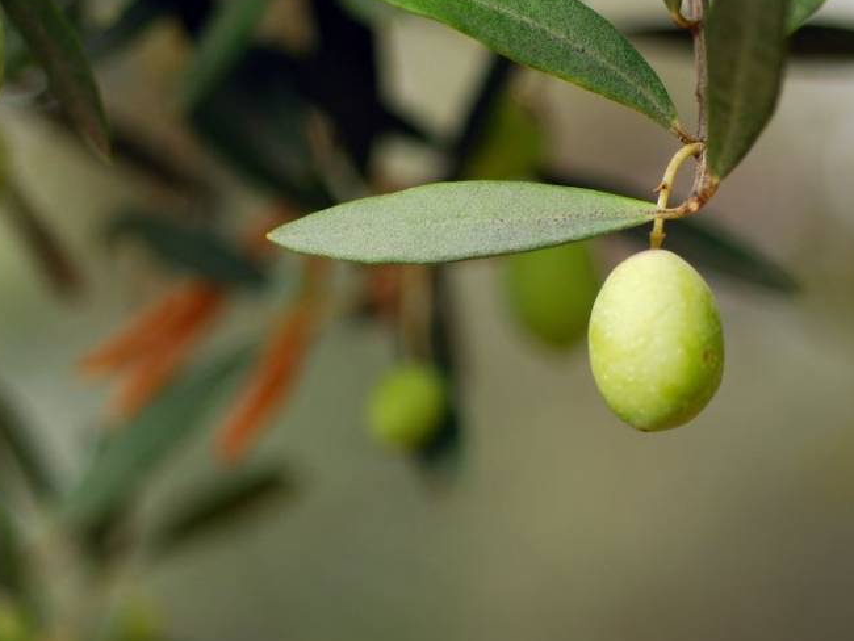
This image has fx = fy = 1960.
Report the longest visible dimension of the green leaf @ (460, 223). Round it. -> 5 cm.
Could you tell me whether the green leaf @ (460, 223) would fit into a gap 2.1 cm wide? -> Yes.
